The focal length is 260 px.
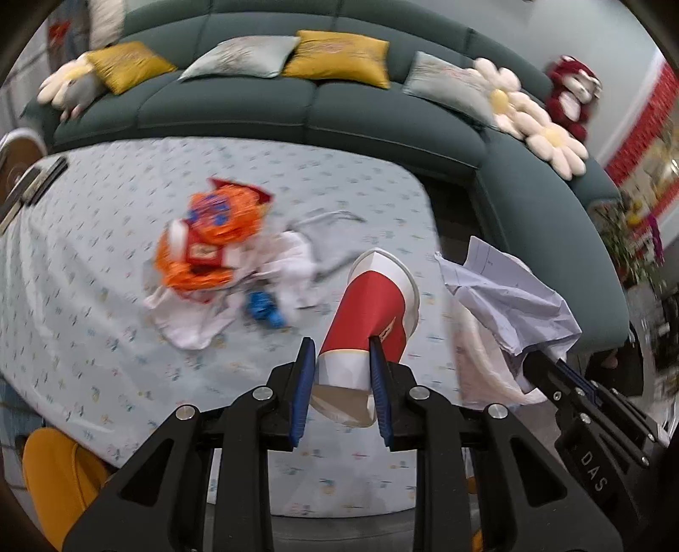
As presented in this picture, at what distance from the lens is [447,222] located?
1.126 meters

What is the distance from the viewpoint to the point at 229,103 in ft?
2.302

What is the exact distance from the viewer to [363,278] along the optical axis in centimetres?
14.3

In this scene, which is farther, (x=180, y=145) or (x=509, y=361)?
(x=180, y=145)

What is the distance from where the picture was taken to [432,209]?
1.147 metres

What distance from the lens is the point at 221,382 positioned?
9.47 inches

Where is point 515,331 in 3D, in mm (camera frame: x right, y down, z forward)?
(108, 34, 132)

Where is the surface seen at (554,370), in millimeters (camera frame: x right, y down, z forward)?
(123, 54, 104)

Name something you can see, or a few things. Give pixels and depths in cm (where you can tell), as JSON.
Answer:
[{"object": "tabletop", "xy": [106, 263]}, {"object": "orange snack wrapper", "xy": [232, 221], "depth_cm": 26.7}]

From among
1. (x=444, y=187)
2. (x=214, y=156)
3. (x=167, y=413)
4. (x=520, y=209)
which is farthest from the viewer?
(x=444, y=187)

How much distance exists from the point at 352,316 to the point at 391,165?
460 mm

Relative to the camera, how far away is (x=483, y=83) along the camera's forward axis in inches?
34.17

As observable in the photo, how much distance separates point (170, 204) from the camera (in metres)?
0.347

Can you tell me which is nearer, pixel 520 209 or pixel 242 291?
pixel 242 291

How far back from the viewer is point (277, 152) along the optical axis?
455mm

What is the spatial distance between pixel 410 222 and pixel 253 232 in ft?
0.846

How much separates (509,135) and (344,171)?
1.179m

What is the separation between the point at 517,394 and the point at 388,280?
278 mm
